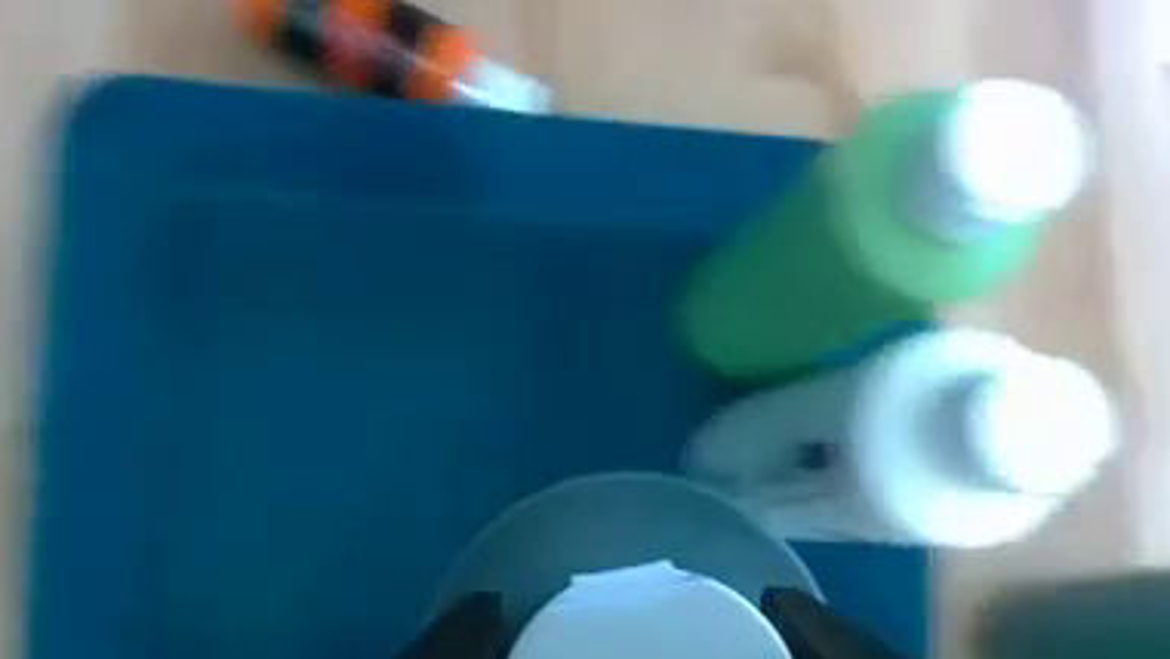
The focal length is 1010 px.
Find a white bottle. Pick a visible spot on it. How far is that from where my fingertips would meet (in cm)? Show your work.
Where the fingertips would meet: at (657, 643), depth ≈ 10.9 cm
White bottle: at (952, 432), depth ≈ 20.9 cm
Forward = object depth − fingertip depth = 20.9 − 10.9 = 10.0 cm
Right of the fingertips ≈ 7.2 cm
Down from the fingertips ≈ -2.7 cm
Straight-line distance = √(forward² + right² + down²) = √(10.0² + 7.2² + (-2.7)²) = 12.6 cm
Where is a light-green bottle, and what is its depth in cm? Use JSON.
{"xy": [888, 220], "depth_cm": 21.9}
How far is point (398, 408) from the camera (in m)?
0.340
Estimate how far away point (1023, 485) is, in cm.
19.7
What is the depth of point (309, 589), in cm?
33.2
